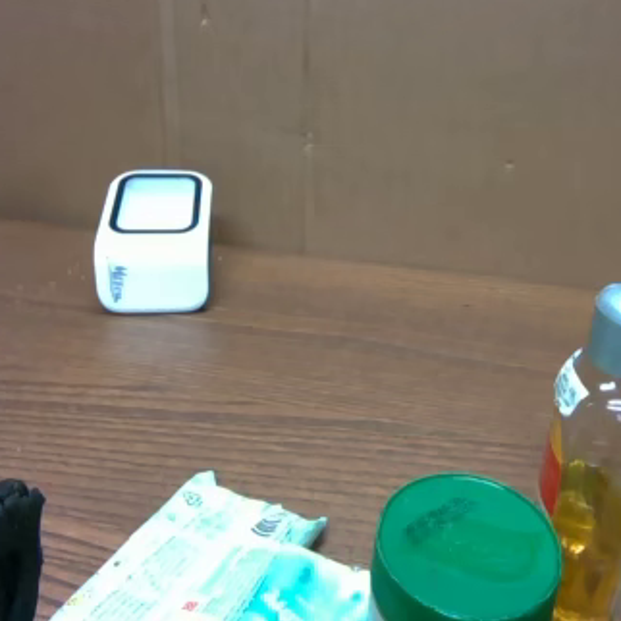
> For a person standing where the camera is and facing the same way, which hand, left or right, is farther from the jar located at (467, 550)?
left
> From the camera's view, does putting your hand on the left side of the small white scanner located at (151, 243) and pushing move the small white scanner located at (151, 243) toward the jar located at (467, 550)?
yes
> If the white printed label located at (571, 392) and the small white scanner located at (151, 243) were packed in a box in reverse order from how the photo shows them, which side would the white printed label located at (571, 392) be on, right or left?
left
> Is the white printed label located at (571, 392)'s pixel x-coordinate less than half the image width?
no
